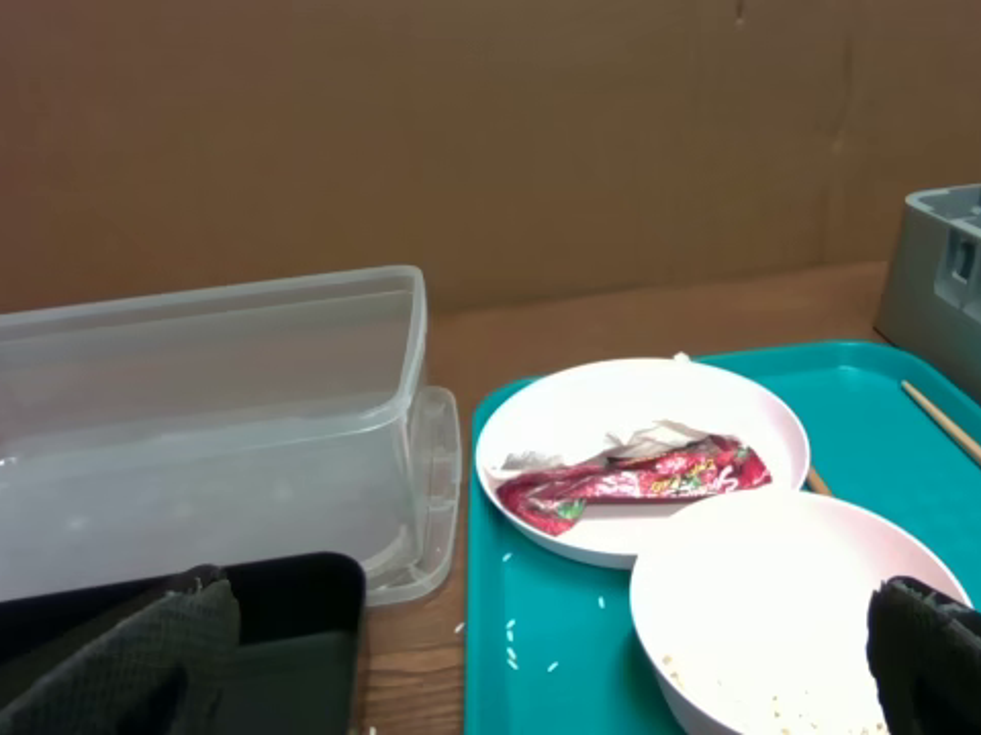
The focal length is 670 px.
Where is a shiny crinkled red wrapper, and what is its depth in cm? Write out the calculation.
Location: (714, 466)
Edge pixels: (512, 511), (754, 453)
Span in pixels = √((754 − 512)² + (511 − 453)²) = 249 px
Real span ≈ 13.3 cm
Depth = focal length × real span ÷ span in pixels = 670 × 13.3 ÷ 249 = 35.8 cm
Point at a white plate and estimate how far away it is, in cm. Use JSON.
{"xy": [620, 395], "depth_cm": 44.3}
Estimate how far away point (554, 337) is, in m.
0.558
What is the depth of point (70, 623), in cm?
28.1
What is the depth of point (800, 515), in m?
0.281
